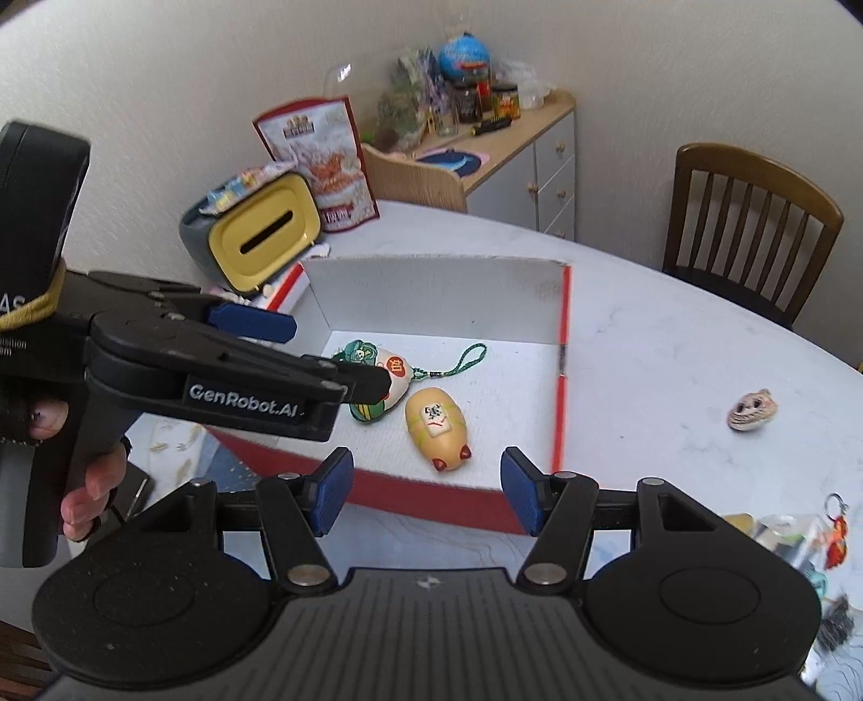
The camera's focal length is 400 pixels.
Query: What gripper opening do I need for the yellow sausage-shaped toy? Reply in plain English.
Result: Approximately 46mm.
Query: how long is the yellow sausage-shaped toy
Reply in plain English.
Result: 75mm or so.
